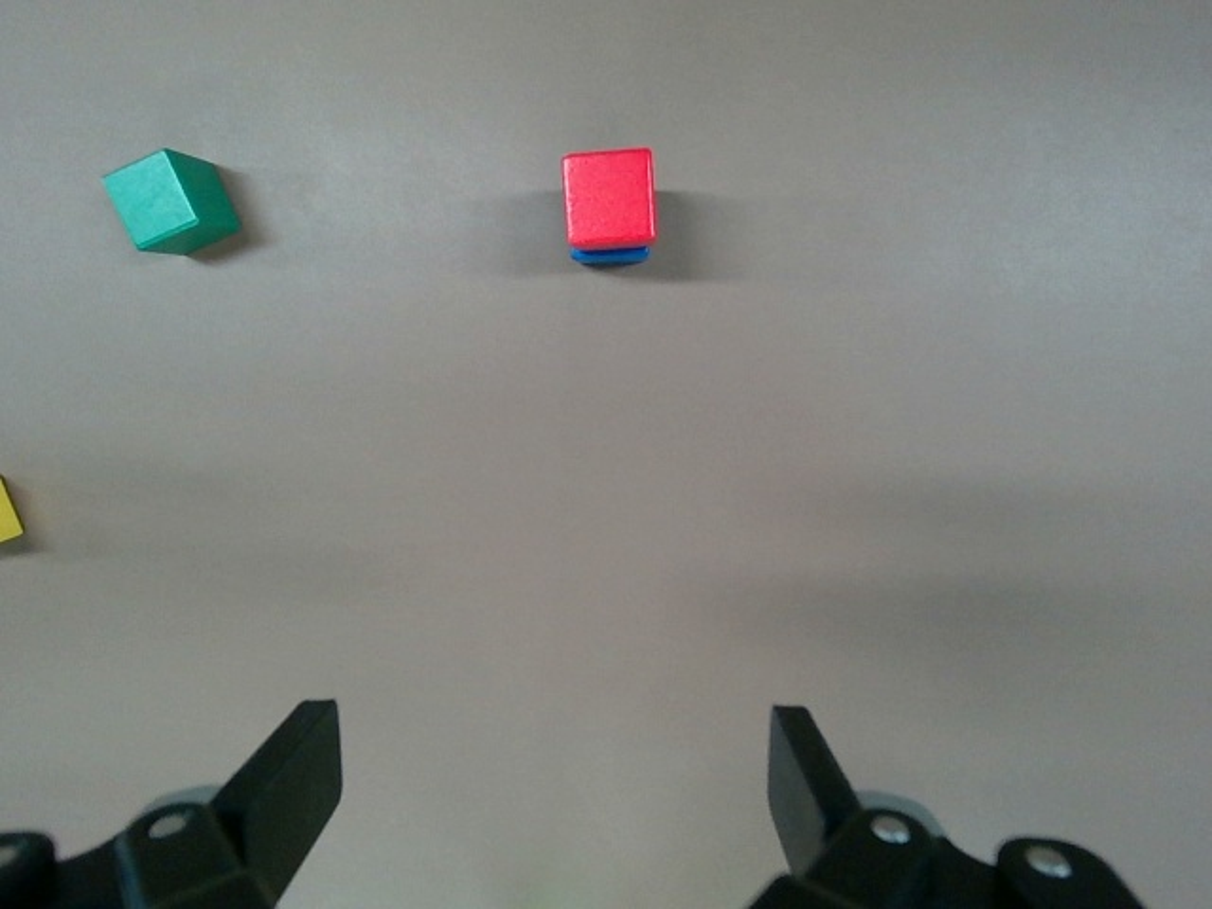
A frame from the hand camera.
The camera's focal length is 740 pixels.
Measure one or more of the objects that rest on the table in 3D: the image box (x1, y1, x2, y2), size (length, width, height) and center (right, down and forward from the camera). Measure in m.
- green cube: [102, 150, 241, 256], [0.057, 0.055, 0.052], [-0.280, -0.164, 0.486] m

